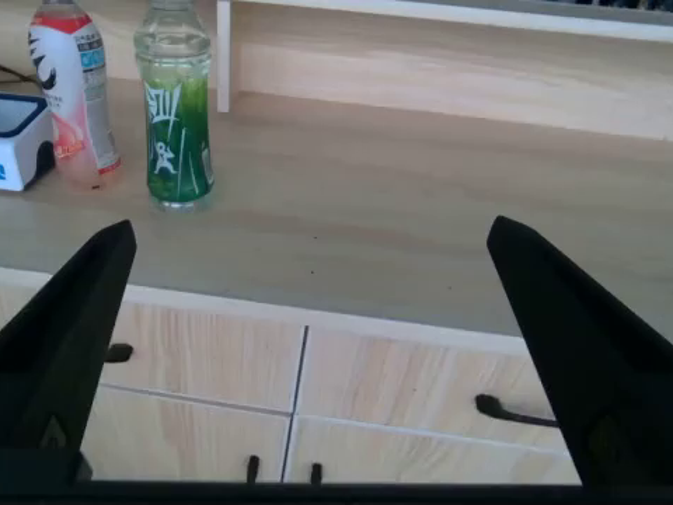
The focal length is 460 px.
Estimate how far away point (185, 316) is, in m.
0.41
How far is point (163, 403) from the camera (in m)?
0.50
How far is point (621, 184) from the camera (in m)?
0.61
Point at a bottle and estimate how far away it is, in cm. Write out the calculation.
Pixel: (63, 35)
Opposite edges: (47, 99), (105, 86)
Size in pixels = √((105 − 47)² + (99 − 86)²) = 59 px
Physical size ≈ 5.5 cm
Depth = focal length × physical size ÷ size in pixels = 460 × 5.5 ÷ 59 = 42.9 cm
